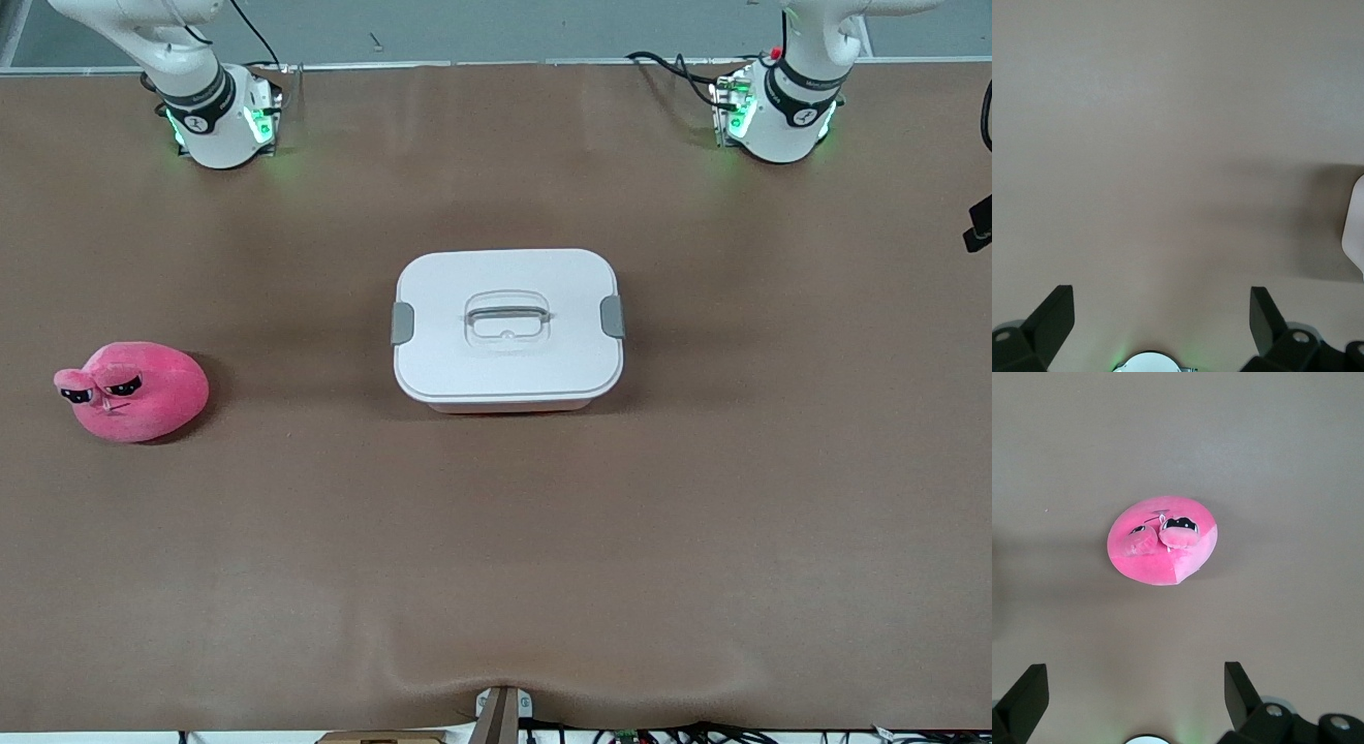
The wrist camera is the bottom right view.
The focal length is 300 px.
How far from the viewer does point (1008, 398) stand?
1.724ft

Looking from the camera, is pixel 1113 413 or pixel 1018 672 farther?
pixel 1018 672

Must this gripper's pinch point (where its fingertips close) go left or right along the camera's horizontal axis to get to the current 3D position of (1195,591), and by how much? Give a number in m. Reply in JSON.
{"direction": "right", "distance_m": 0.057}

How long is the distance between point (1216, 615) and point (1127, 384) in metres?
0.473

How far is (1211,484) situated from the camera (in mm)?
573

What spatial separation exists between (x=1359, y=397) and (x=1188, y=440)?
308mm

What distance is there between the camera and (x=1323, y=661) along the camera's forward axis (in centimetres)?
65.9

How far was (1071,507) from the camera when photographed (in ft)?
1.877

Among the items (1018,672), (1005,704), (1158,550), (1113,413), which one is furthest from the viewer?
(1018,672)

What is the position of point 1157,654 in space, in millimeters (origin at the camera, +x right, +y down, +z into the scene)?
(-47, 208, 644)

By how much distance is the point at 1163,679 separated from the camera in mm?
657

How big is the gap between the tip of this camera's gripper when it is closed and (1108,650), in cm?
51.3

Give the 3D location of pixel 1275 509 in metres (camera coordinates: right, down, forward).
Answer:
(0.186, -0.093, 0.587)

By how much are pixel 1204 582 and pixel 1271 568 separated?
13.7cm

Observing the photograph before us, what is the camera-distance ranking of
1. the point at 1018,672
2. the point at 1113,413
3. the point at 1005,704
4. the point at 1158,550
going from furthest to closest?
1. the point at 1018,672
2. the point at 1113,413
3. the point at 1158,550
4. the point at 1005,704

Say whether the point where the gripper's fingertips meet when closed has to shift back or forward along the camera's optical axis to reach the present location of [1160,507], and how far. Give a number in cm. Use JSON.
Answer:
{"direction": "forward", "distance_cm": 31.3}

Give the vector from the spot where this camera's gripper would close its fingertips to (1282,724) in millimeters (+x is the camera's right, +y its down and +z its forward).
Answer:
(57, -6, -63)

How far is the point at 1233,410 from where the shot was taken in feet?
1.791

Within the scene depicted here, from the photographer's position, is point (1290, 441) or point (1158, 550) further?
point (1290, 441)

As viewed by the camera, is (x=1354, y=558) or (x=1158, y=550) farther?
(x=1354, y=558)

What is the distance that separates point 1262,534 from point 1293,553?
0.074 meters

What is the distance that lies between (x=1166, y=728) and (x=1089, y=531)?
1.569 ft

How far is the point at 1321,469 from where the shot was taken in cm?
57.4

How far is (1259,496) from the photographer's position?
0.580 meters

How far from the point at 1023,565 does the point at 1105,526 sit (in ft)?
0.625

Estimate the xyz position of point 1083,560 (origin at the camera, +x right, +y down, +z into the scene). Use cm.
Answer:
(-19.2, 0.4, 59.5)

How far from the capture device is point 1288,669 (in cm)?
66.1
